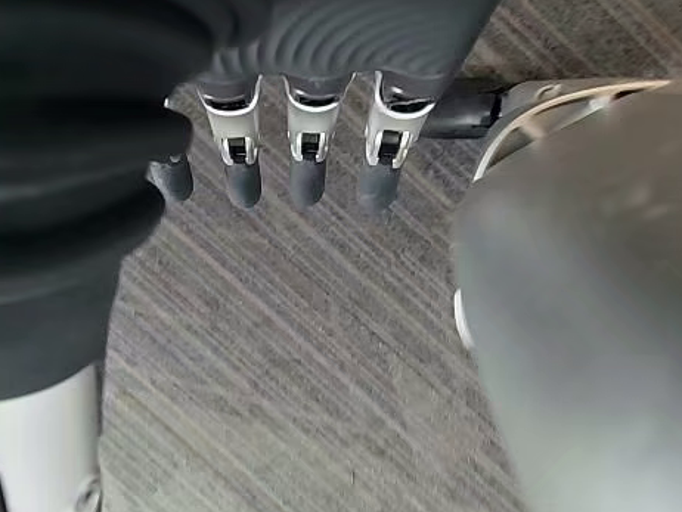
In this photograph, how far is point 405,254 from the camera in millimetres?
643

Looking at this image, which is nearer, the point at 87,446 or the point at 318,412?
the point at 87,446

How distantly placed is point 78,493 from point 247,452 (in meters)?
0.734

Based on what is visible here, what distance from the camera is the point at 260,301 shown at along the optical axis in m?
0.660

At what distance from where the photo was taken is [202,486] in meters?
0.758

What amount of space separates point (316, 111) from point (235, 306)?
1.764ft

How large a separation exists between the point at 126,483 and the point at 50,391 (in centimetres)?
86.1

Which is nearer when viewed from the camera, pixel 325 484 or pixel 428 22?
pixel 428 22

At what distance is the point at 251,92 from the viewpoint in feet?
0.449

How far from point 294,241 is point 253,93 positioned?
1.623 ft

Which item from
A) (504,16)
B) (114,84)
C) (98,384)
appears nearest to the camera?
(114,84)

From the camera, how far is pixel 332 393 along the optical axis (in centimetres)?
70.8

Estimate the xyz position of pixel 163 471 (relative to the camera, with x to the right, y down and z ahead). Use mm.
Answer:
(-300, 367, 749)

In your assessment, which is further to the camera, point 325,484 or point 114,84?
point 325,484

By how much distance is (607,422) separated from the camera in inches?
5.78

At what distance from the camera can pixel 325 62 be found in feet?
0.283

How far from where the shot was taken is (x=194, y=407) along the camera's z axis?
712 millimetres

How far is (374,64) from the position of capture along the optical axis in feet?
0.304

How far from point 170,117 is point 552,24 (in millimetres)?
613

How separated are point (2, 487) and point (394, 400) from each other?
0.692m

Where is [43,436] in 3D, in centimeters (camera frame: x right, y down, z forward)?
(-4.1, 2.5, 5.9)

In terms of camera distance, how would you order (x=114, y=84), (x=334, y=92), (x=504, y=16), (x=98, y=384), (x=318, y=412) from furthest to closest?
(x=318, y=412), (x=504, y=16), (x=334, y=92), (x=98, y=384), (x=114, y=84)

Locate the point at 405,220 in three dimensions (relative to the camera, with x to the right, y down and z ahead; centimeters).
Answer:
(8.1, -4.6, 62.9)
